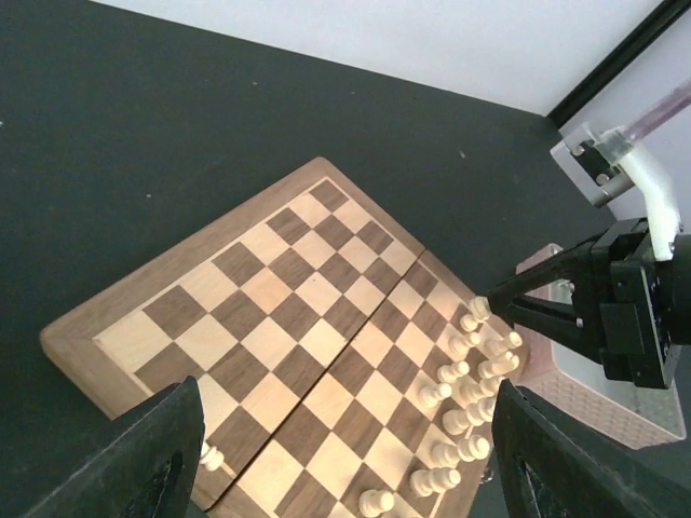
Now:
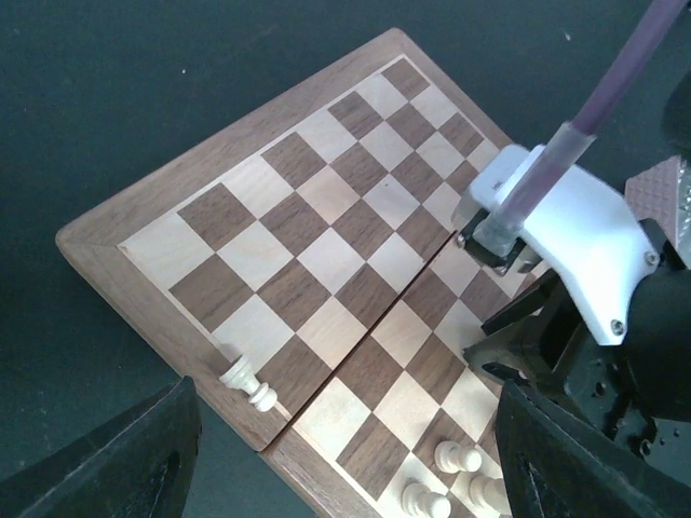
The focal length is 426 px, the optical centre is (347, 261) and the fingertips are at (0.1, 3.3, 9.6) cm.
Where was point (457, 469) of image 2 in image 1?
[378, 513]
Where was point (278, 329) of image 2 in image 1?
[224, 402]
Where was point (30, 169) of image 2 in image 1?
[18, 281]
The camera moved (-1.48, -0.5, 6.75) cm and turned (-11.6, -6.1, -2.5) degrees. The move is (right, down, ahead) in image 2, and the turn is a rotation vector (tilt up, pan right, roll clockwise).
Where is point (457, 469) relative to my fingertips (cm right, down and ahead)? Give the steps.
Same point in image 1: (378, 513)
Lens distortion: small
Without the rotation = (378, 513) rotated by (11.6, 6.1, 2.5) degrees = (411, 412)
Disparity in y = 412 - 469 = -57 px
Pixels from centre = 412 - 261 = 151 px
Depth = (focal length · move down - pixels from centre · move ahead) / disparity = (426 · (-0.5) - 151 · 6.75) / (-57) = (-213 - 1019.25) / (-57) = -1232.25 / (-57) = 21.6 cm
Right of the camera ≈ 5.6 cm
Down from the camera ≈ 10.7 cm
Offset = (right, down, depth) - fingertips = (5.6, 10.7, 21.6) - (0.1, 3.3, 9.6) = (5.5, 7.4, 12.0) cm
Between the fingers? no
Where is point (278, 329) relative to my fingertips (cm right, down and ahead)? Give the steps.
Same point in image 1: (224, 402)
Lens distortion: small
Without the rotation = (224, 402) rotated by (11.6, 6.1, 2.5) degrees = (272, 305)
Disparity in y = 305 - 329 = -24 px
Pixels from centre = 305 - 261 = 44 px
Depth = (focal length · move down - pixels from centre · move ahead) / disparity = (426 · (-0.5) - 44 · 6.75) / (-24) = (-213 - 297) / (-24) = -510 / (-24) = 21.2 cm
Right of the camera = (x - centre x) · depth / focal length = (278 - 347) · 21.2 / 426 = -3.4 cm
Down from the camera = (y - centre y) · depth / focal length = (329 - 261) · 21.2 / 426 = 3.4 cm
Offset = (right, down, depth) - fingertips = (-3.4, 3.4, 21.2) - (0.1, 3.3, 9.6) = (-3.5, 0.1, 11.6) cm
Between the fingers? no
